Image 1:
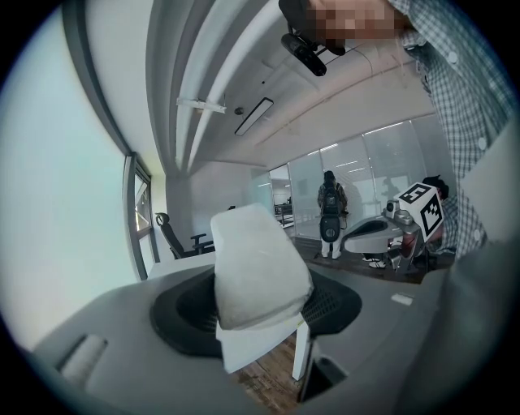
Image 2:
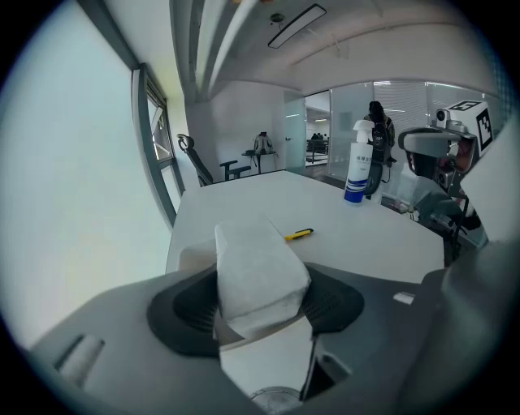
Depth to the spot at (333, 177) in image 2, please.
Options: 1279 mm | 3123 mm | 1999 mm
3123 mm

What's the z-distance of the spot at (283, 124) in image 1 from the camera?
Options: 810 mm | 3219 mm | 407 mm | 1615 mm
3219 mm

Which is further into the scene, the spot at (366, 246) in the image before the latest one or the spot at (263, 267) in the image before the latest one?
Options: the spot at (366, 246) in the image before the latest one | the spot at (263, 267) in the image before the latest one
the spot at (366, 246) in the image before the latest one

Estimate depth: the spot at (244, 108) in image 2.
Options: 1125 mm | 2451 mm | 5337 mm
2451 mm

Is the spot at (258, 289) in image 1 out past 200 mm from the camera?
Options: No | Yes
No

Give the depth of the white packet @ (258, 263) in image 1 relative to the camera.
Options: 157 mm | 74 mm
74 mm

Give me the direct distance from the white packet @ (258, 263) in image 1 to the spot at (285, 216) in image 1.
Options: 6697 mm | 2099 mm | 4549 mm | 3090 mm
4549 mm

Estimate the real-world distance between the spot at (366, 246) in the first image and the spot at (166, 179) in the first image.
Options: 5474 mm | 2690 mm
2690 mm

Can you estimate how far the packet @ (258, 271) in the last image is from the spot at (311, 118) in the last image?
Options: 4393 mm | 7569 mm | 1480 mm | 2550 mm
4393 mm

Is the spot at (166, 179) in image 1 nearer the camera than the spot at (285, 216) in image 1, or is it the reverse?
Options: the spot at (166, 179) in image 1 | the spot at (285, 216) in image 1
the spot at (166, 179) in image 1

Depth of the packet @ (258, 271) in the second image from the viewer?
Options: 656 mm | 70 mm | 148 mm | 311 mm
70 mm

